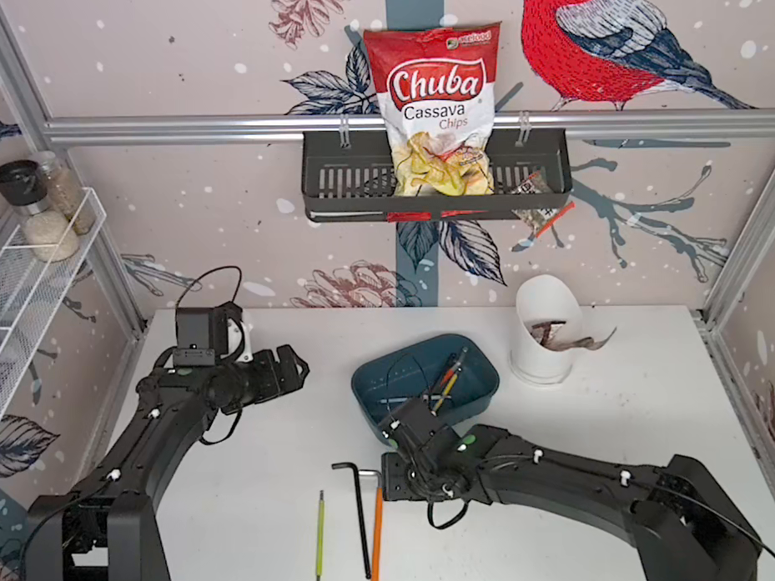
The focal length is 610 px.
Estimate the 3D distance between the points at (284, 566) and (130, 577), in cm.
47.6
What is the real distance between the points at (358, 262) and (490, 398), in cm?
38.1
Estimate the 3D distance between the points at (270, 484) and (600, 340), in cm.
59.9
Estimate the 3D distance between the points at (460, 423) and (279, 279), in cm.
47.0
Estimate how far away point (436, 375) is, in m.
1.12
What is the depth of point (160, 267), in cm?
119.6
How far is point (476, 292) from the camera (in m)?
1.25
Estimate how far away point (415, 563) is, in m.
0.91
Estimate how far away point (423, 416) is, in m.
0.72
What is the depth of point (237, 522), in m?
0.95
